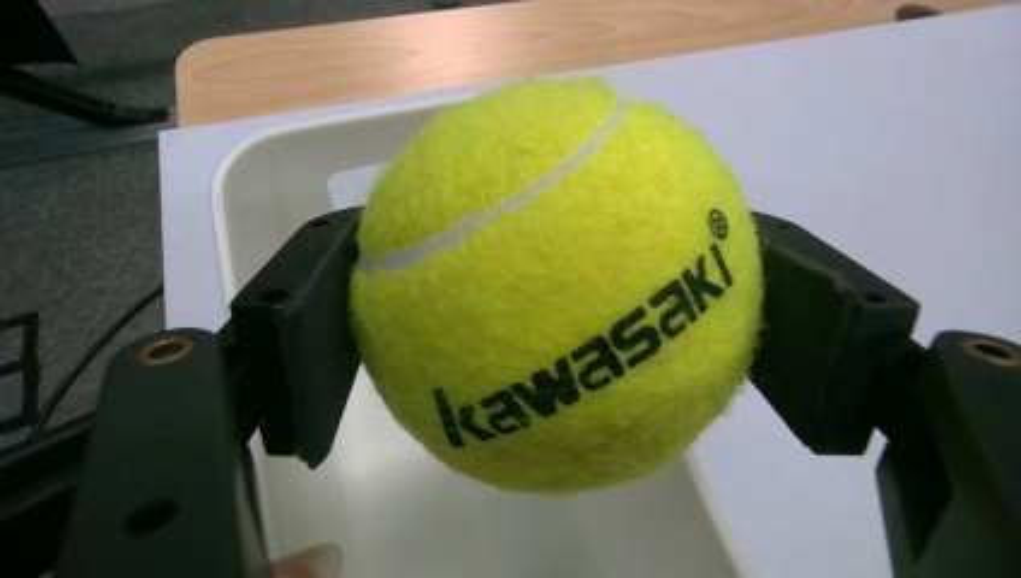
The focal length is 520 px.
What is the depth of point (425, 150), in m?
0.07
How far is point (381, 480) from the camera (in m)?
0.20
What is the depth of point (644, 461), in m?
0.07
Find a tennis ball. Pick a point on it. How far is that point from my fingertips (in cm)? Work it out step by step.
Where the fingertips would meet: at (533, 266), depth ≈ 10.8 cm
Tennis ball: at (557, 275), depth ≈ 5.5 cm
Ahead = object depth − fingertip depth = 5.5 − 10.8 = -5.3 cm
Right of the fingertips ≈ 0.0 cm
Down from the fingertips ≈ 0.3 cm
Distance = √(ahead² + right² + down²) = √((-5.3)² + 0.0² + 0.3²) = 5.3 cm
